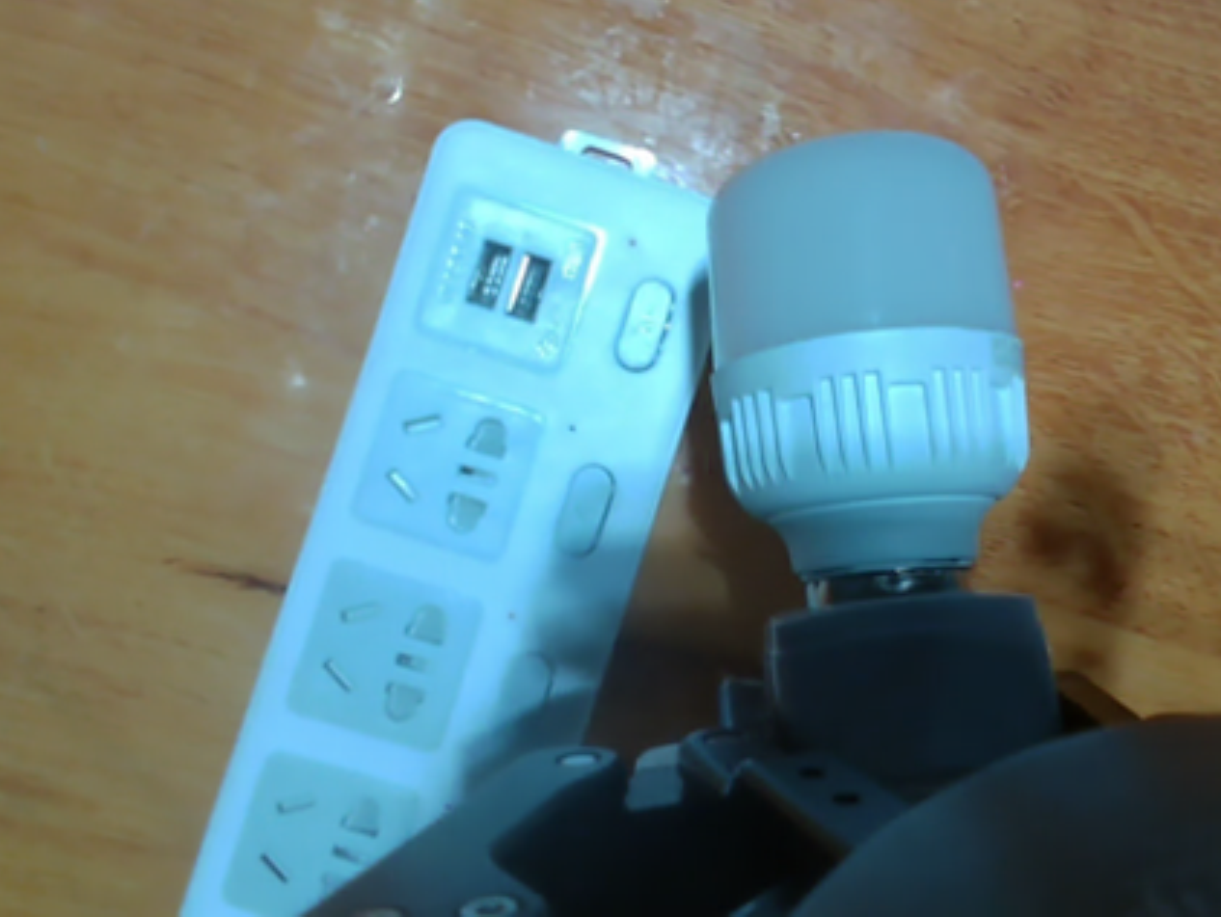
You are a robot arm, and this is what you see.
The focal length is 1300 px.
Q: To avoid crossing, the arm entering from the image's left edge should take which object, the socket at <386, 655> or the bulb at <869, 377>?
a) the bulb
b) the socket
A: b)
Q: Taking x as the pixel column, increasing rightward, which object would argmin over x return: the socket at <386, 655> or the bulb at <869, 377>?
a) the bulb
b) the socket
A: b)
